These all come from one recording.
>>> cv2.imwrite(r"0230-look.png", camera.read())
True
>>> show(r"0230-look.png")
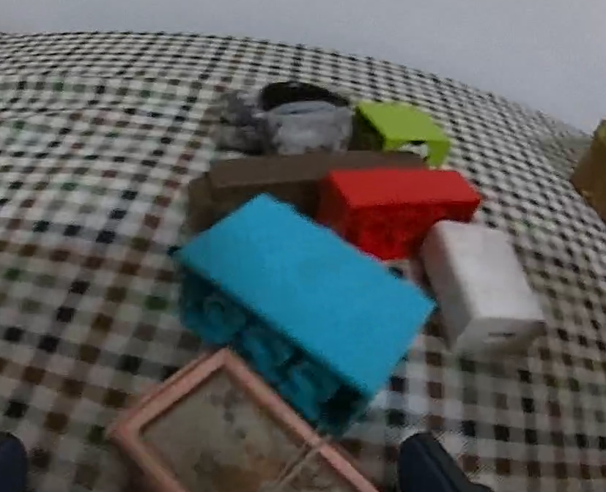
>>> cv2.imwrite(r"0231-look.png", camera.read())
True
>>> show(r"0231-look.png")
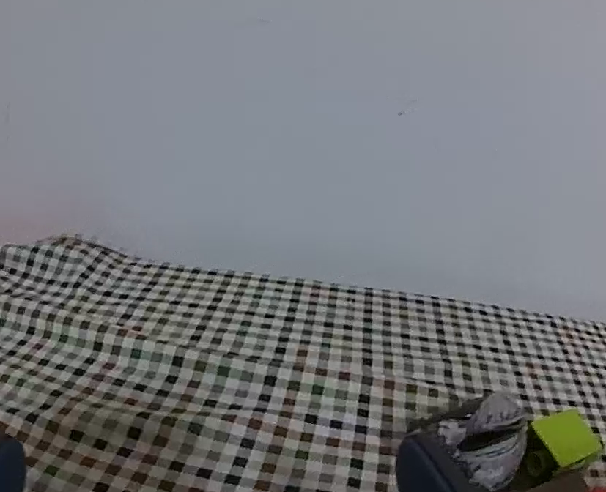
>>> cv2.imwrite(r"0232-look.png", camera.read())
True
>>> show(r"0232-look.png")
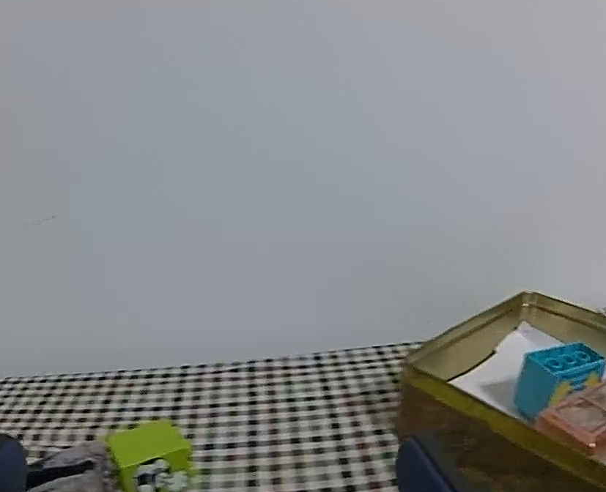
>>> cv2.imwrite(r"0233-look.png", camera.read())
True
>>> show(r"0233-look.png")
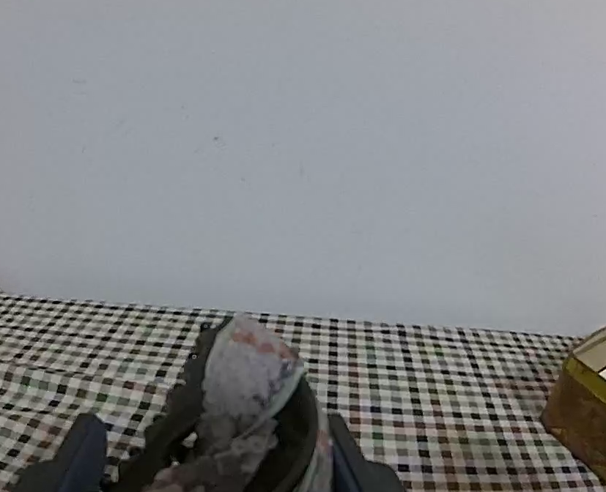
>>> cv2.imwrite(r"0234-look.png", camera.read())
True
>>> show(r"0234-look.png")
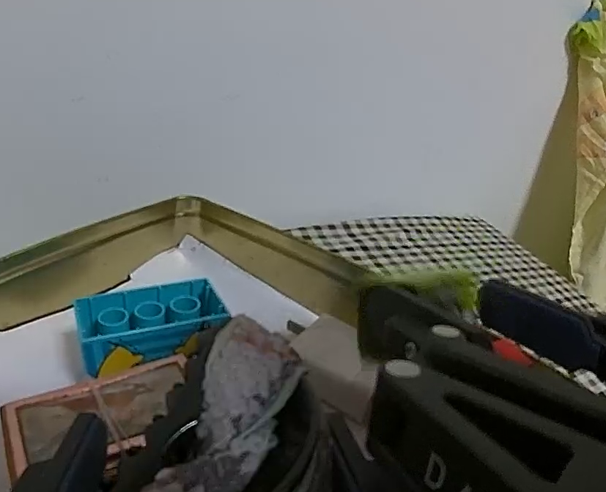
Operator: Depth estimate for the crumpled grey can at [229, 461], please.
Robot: Approx. 8 cm
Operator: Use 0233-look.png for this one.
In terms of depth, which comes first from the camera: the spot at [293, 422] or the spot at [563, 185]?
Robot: The spot at [293, 422]
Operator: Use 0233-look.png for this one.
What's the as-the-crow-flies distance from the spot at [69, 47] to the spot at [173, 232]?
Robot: Approx. 18 cm
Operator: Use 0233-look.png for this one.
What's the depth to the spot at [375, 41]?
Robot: Approx. 31 cm
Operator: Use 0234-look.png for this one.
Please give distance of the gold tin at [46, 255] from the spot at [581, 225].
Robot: Approx. 51 cm
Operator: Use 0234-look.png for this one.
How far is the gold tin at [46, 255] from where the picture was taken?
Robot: Approx. 21 cm
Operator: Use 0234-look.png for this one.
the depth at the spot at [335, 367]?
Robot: Approx. 19 cm
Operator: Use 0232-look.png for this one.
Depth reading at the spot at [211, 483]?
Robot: Approx. 22 cm
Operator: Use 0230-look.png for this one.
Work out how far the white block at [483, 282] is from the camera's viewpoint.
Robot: Approx. 15 cm
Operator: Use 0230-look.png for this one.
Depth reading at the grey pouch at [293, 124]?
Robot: Approx. 19 cm
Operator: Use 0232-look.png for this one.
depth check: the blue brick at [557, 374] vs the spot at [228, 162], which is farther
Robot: The spot at [228, 162]
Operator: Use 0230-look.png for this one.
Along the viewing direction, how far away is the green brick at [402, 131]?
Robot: Approx. 19 cm
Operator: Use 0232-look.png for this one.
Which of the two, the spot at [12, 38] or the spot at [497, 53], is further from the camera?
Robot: The spot at [497, 53]
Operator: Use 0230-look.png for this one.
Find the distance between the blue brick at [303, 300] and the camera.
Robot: Approx. 11 cm
